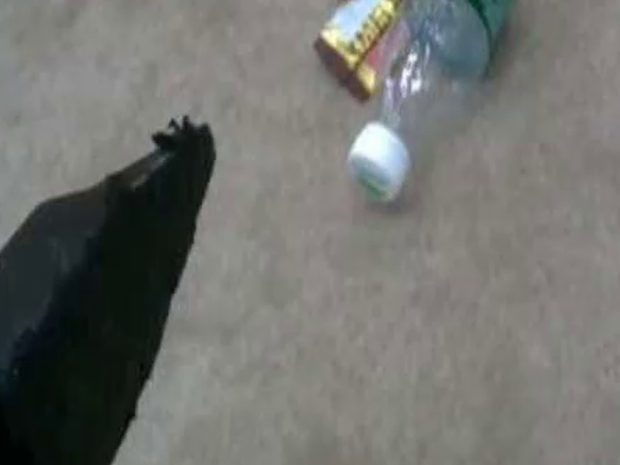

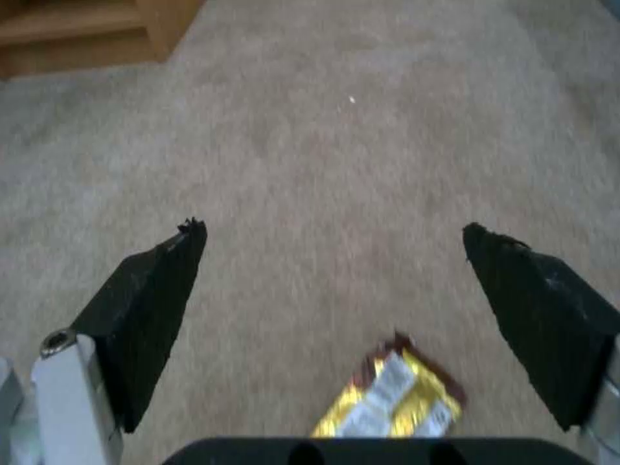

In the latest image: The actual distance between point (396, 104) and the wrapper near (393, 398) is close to 330 millimetres.
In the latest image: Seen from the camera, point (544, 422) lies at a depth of 230 millimetres.
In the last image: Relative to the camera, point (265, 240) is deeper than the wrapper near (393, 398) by 115 millimetres.
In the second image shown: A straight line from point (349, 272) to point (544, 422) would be 176 millimetres long.
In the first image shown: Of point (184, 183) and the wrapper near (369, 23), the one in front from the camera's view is point (184, 183).
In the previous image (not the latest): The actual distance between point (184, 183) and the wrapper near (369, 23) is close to 362 millimetres.
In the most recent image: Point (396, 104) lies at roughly 464 millimetres from the camera.
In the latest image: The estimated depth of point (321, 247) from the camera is 342 millimetres.
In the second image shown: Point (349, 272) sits 321 millimetres from the camera.
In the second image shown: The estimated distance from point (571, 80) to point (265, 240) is 455 millimetres.
